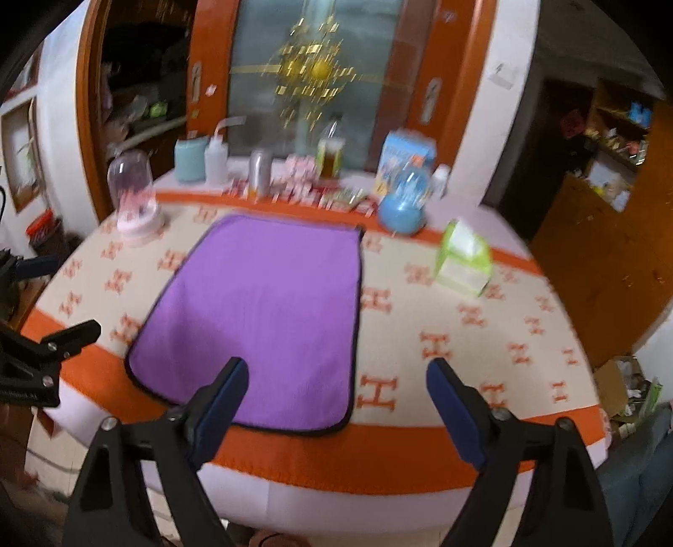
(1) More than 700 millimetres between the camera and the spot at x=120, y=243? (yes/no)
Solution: no
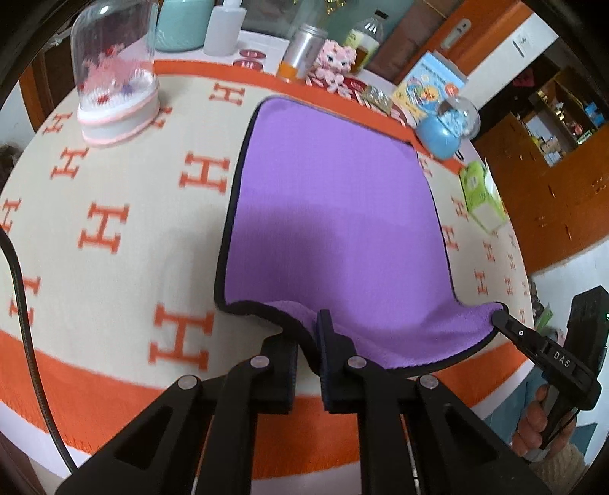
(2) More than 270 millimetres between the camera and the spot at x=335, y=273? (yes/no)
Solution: no
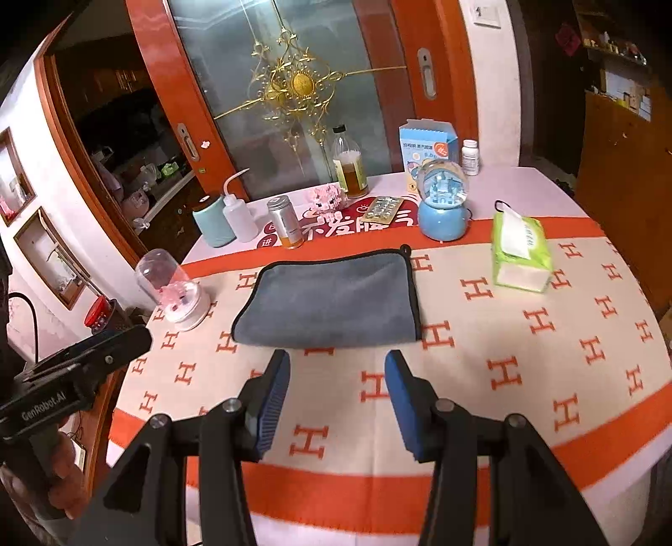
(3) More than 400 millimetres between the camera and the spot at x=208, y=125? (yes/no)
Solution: yes
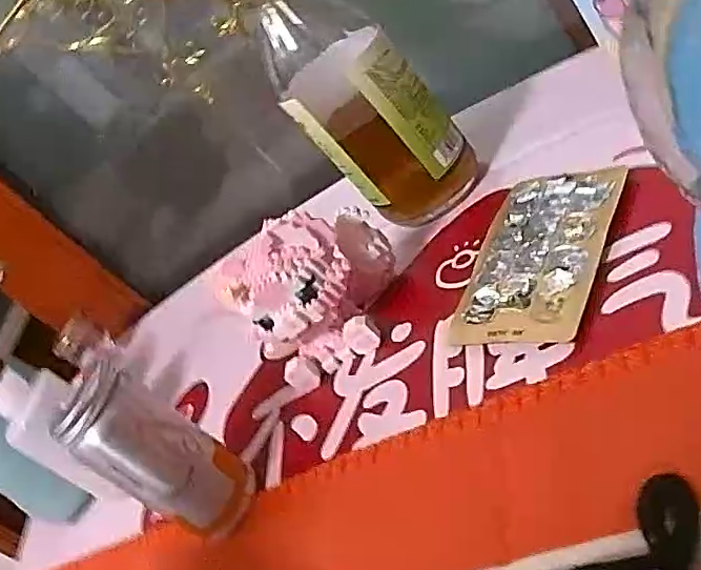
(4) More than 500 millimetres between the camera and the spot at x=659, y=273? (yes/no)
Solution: no
